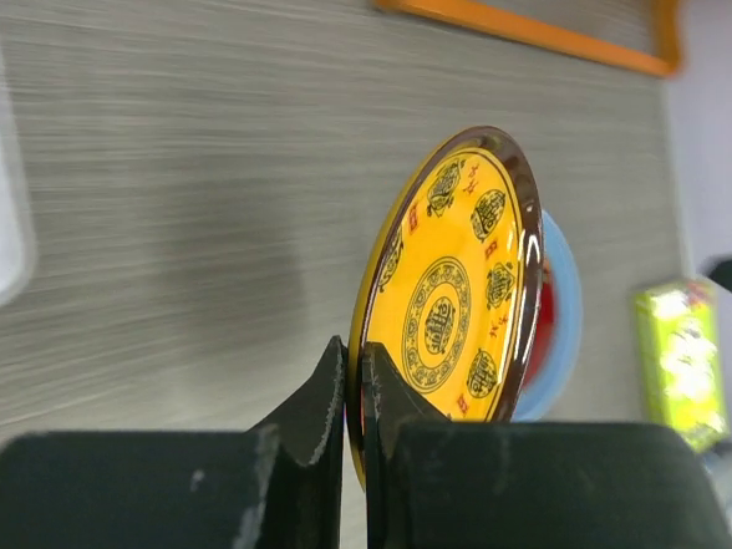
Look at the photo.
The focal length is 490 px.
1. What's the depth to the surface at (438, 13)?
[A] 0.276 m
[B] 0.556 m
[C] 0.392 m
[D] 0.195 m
[C]
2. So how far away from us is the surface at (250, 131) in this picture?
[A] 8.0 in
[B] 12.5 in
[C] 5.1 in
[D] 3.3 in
[B]
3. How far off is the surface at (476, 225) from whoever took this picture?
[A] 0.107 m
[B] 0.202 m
[B]
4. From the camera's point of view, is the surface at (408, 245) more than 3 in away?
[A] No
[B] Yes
[B]
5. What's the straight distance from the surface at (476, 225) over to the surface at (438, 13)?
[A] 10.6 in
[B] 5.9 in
[A]
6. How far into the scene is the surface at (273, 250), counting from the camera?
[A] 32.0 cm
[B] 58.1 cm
[A]
